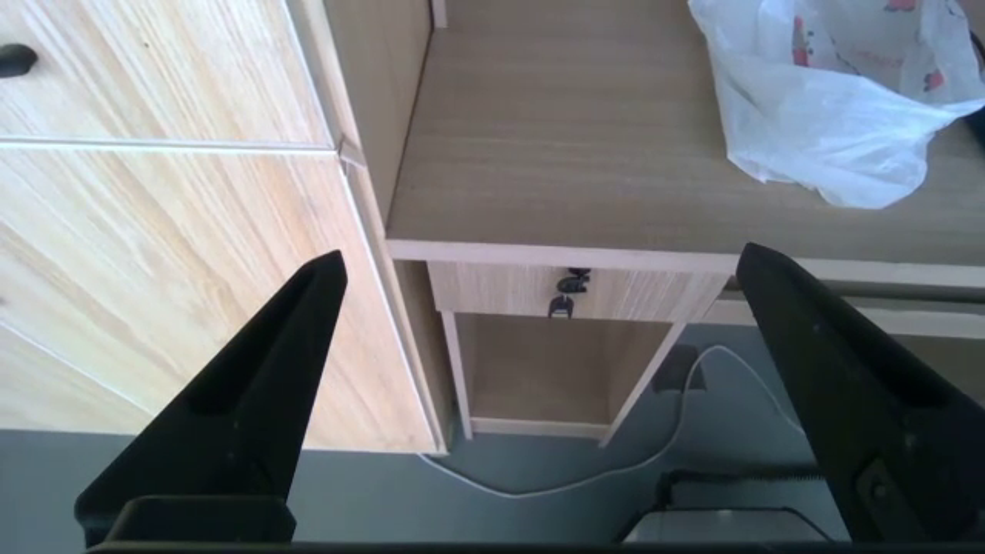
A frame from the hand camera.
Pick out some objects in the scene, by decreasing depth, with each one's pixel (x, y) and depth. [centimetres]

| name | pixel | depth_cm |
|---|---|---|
| wooden cabinet | [40, 390] | 77.5 |
| wooden cabinet | [130, 270] | 46.4 |
| white plastic bag | [845, 100] | 38.4 |
| wooden cabinet | [105, 70] | 29.0 |

